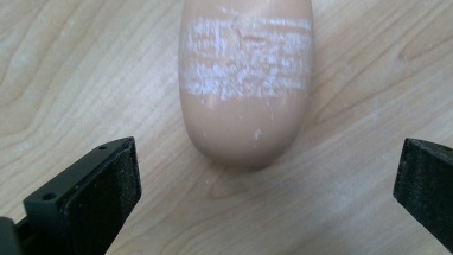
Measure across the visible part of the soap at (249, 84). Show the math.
Physical size ≈ 5.4 cm
Edge pixels: (179, 84), (310, 84)
Size in the image = 310 − 179 = 131 px
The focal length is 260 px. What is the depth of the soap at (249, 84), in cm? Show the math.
Distance from the camera = focal length × physical size ÷ size in the image = 260 × 5.4 ÷ 131 = 10.7 cm
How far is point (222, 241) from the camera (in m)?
0.143
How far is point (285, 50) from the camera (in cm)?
10.0
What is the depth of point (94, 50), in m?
0.130
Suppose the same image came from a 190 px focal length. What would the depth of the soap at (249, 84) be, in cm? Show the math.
Distance from the camera = focal length × physical size ÷ size in the image = 190 × 5.4 ÷ 131 = 7.8 cm
